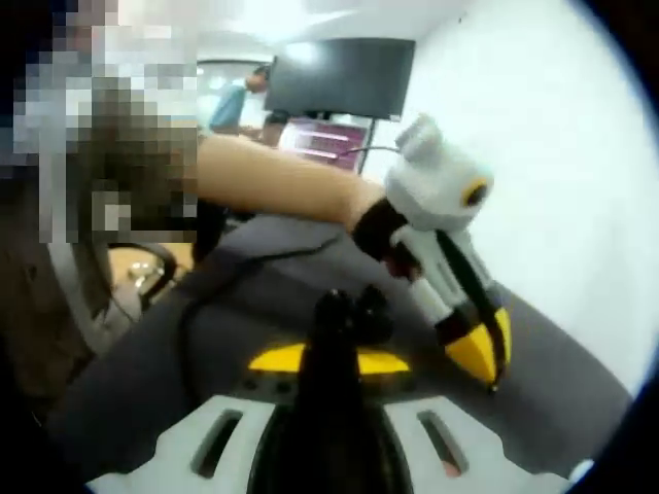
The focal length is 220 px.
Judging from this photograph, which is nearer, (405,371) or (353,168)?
(405,371)

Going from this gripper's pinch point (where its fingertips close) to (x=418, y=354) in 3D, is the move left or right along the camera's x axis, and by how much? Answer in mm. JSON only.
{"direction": "right", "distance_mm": 59}

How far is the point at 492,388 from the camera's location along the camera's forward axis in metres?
0.103

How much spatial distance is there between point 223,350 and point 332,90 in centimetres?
87.2

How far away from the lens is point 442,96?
0.923 m

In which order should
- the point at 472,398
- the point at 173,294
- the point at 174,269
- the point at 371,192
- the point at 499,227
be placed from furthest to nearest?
1. the point at 499,227
2. the point at 174,269
3. the point at 371,192
4. the point at 173,294
5. the point at 472,398

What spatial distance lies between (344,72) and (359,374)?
902mm

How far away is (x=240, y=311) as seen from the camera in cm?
14.9

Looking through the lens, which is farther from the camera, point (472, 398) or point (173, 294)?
point (173, 294)

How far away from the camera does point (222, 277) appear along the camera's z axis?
0.186 m

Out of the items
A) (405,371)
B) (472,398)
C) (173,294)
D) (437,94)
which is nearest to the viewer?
(405,371)

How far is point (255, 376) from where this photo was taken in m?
0.073

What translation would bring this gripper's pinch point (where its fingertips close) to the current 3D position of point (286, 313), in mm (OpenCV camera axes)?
(-46, -5, 37)

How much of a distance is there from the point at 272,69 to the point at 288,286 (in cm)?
111.2

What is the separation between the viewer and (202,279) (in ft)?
0.559

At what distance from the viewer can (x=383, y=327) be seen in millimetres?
100

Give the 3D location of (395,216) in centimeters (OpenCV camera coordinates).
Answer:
(5.1, -2.5, 16.2)

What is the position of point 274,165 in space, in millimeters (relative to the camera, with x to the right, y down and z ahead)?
(-57, -86, 207)

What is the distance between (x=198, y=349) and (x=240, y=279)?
3.89 inches

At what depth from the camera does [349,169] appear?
0.734 m

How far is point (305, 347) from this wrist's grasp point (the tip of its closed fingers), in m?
0.035

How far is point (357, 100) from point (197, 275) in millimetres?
748

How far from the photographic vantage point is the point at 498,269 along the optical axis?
551 mm

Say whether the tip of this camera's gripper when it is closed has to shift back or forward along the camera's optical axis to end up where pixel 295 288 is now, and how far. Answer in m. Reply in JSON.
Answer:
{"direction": "forward", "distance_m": 0.080}

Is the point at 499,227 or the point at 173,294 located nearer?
the point at 173,294

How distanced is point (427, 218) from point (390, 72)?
718 millimetres

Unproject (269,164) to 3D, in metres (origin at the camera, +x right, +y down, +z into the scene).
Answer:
(-0.063, -0.088, 0.207)
